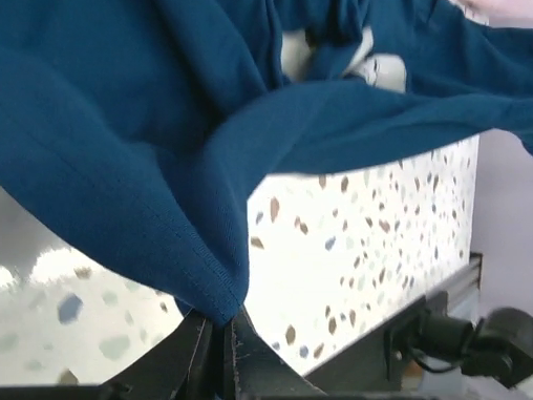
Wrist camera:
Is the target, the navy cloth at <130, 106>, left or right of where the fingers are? left
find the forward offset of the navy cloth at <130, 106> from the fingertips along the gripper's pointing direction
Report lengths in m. 0.124
